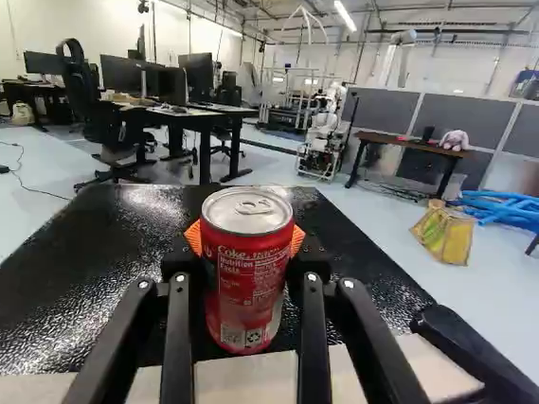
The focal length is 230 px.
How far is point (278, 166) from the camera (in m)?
3.401
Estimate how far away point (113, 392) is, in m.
0.086
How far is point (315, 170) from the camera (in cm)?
295.1
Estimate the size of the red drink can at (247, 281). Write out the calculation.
Physical size ≈ 11.6 cm
Opposite edges: (247, 186), (247, 354)
Size in pixels = 354 - 186 = 168 px
